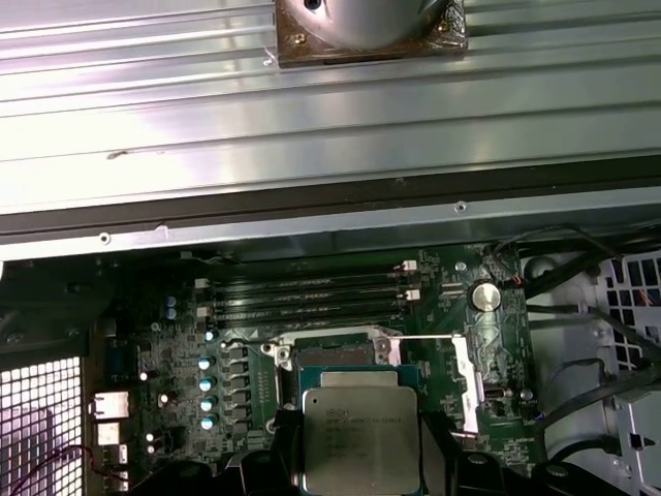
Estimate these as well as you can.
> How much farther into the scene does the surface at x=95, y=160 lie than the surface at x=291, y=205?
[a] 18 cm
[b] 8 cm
[a]
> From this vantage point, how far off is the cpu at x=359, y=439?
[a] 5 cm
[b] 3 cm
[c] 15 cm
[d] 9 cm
[c]
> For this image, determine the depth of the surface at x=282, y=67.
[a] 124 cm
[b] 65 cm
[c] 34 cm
[c]
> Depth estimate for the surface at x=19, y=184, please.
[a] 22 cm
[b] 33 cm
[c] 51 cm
[b]
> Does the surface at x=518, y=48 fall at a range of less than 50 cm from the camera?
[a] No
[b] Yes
[b]
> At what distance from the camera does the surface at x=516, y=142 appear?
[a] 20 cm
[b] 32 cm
[b]
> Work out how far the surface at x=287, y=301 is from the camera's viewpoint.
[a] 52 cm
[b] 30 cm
[b]
